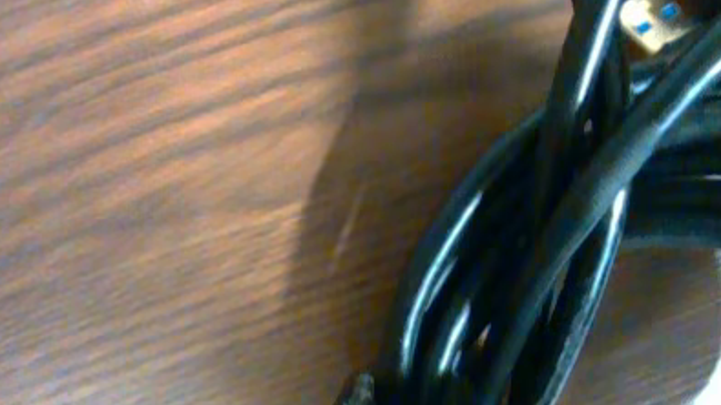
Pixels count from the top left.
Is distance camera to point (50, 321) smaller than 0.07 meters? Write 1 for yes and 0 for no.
0

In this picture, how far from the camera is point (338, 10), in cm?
Looks like 10.4 centimeters.

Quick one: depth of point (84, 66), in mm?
That's 102 millimeters.

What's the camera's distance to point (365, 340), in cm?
Point (365, 340) sits about 10.6 centimeters away.

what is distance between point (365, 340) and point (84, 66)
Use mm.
Estimated: 66 millimeters.

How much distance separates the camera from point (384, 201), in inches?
I'd estimate 4.1 inches.

